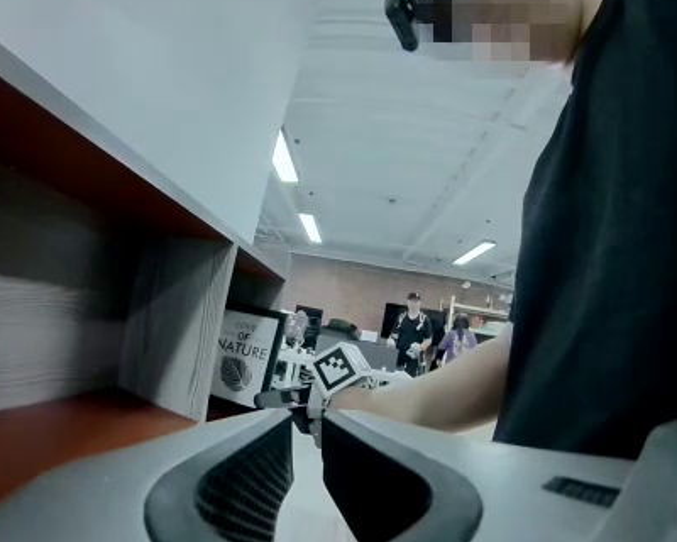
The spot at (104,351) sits 8.4 in from the camera.
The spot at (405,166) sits 101.7 in from the camera.
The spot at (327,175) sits 117.2 in from the camera.
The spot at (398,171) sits 106.6 in from the camera.
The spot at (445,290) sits 173.9 in from the camera.
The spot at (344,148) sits 96.1 in from the camera.
